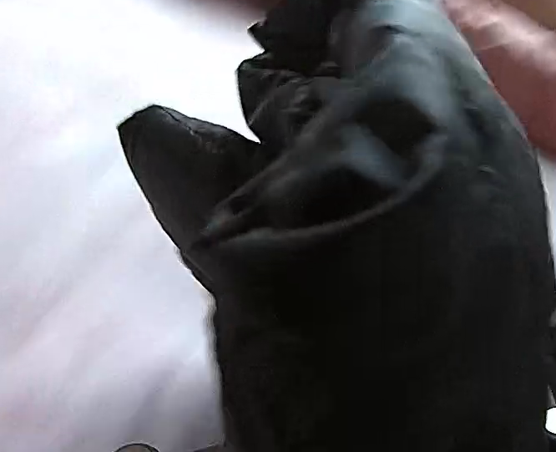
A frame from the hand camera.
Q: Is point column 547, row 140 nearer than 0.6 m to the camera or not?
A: no
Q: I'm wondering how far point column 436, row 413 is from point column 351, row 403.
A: ~12 mm
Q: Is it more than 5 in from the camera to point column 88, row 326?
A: yes
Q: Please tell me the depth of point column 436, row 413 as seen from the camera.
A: ~66 mm
